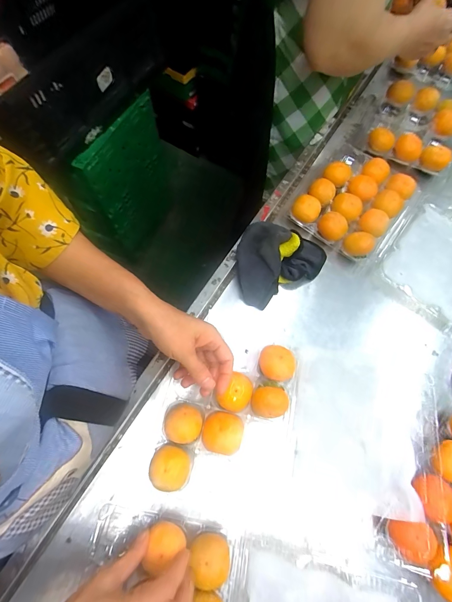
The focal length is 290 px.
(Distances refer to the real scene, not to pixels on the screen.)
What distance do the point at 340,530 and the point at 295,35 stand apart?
693 mm

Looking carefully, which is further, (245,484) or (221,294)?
(221,294)

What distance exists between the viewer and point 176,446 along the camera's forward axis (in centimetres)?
36.9

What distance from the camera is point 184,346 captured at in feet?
1.010

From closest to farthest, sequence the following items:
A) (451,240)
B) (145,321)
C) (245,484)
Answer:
(145,321)
(245,484)
(451,240)

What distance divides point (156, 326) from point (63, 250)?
0.424 ft

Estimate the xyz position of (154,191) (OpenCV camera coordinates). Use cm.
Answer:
(-32.3, -49.2, 130.6)

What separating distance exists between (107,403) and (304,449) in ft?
0.870

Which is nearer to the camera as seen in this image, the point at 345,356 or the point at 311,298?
the point at 345,356

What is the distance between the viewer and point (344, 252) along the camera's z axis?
19.27 inches

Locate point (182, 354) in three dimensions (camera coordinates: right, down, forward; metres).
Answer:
(-0.046, 0.057, 0.307)

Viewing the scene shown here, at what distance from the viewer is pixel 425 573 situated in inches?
11.99

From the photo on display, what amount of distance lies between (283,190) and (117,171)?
725 millimetres

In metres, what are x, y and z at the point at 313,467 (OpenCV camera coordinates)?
(0.115, 0.220, 0.385)

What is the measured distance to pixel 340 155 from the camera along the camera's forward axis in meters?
0.572

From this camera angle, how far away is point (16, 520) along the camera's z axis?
0.858 ft

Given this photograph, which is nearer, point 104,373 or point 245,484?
point 104,373

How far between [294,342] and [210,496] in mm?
244

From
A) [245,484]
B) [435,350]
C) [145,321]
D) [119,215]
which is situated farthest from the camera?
[119,215]

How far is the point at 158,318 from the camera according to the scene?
0.303 meters

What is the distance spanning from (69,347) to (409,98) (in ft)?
2.498

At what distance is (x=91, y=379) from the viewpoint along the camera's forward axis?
31.0 centimetres

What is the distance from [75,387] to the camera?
0.953 feet
